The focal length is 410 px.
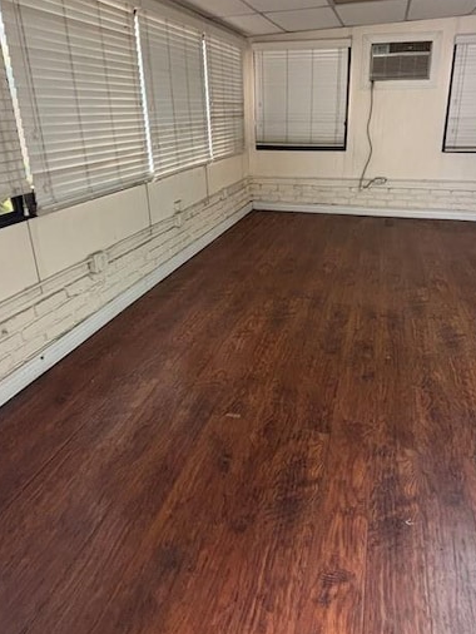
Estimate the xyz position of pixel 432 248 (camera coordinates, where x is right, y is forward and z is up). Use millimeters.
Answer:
(2052, 4080, 740)

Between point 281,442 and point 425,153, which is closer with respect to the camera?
point 281,442

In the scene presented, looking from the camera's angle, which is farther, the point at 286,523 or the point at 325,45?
the point at 325,45

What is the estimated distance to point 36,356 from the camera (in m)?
2.50

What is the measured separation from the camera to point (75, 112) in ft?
7.91

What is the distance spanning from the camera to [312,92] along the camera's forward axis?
15.5ft

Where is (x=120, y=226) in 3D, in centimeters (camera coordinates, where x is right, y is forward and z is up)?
(-83, 299, 69)

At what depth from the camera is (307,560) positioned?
1.50 meters

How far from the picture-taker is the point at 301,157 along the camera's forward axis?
515cm

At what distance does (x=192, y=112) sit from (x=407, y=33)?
8.88 feet

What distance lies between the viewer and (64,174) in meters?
2.43

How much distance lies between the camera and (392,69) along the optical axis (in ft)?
14.2

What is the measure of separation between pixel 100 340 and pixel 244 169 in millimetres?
3367

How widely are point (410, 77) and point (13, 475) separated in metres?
5.14

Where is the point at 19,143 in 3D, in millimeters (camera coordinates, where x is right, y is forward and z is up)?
(-1125, 2121, 921)

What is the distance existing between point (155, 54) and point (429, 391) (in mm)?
3100

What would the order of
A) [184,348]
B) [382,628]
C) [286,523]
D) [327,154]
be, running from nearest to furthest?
[382,628], [286,523], [184,348], [327,154]

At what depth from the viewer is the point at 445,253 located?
3944mm

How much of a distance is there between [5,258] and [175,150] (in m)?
1.92

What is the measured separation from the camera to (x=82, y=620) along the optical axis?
142 cm

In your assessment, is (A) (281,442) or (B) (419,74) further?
(B) (419,74)

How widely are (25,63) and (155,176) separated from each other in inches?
51.7

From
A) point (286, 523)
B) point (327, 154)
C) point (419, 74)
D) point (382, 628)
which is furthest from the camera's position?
point (327, 154)
